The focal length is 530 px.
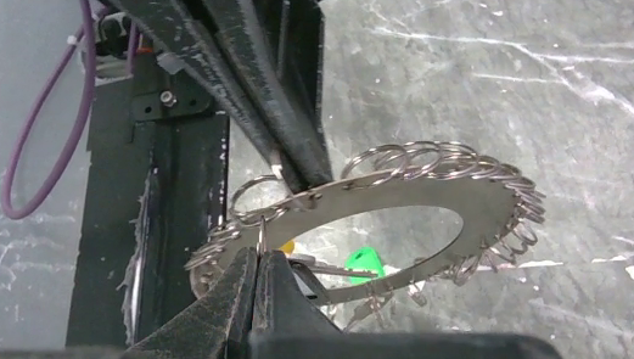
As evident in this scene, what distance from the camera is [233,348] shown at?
3.09 inches

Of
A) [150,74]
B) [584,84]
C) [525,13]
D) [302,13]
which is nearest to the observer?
[302,13]

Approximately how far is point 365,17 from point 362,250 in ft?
0.64

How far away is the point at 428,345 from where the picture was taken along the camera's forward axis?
3.4cm

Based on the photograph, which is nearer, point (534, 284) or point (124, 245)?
point (534, 284)

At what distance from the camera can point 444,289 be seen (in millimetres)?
333

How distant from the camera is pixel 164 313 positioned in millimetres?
362

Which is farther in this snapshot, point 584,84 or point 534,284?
point 584,84

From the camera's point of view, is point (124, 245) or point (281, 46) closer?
point (281, 46)

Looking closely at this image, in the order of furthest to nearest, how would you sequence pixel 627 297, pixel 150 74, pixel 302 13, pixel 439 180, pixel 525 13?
1. pixel 150 74
2. pixel 525 13
3. pixel 627 297
4. pixel 302 13
5. pixel 439 180

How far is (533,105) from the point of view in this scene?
1.216ft

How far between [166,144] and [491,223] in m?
0.29

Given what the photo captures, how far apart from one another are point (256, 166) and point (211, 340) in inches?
12.61

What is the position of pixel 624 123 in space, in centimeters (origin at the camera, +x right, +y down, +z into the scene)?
(19.8, -3.6, 35.2)

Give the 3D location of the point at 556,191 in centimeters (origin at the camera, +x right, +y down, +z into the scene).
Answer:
(15.1, 0.8, 34.4)

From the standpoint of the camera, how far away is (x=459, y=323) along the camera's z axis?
0.32 meters

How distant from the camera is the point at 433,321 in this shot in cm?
32.6

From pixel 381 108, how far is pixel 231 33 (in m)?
0.25

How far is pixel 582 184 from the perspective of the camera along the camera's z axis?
0.34 m

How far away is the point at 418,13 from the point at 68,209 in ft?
1.04

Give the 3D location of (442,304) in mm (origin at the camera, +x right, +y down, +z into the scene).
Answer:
(77, 78, 329)

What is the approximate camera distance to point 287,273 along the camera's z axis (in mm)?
120

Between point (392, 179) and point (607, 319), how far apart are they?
0.21 metres
